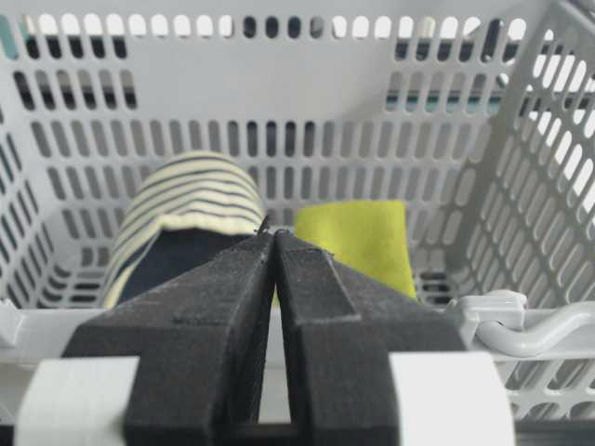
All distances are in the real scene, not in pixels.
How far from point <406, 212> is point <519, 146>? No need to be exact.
roughly 125 mm
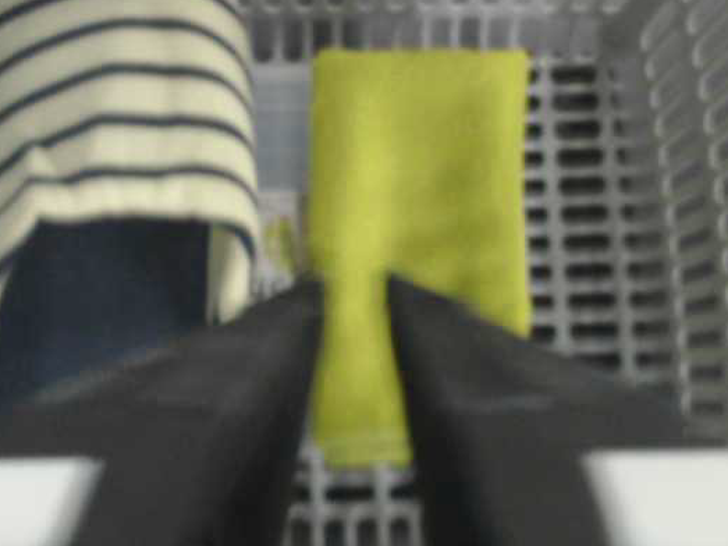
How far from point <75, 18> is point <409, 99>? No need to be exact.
roughly 115 mm
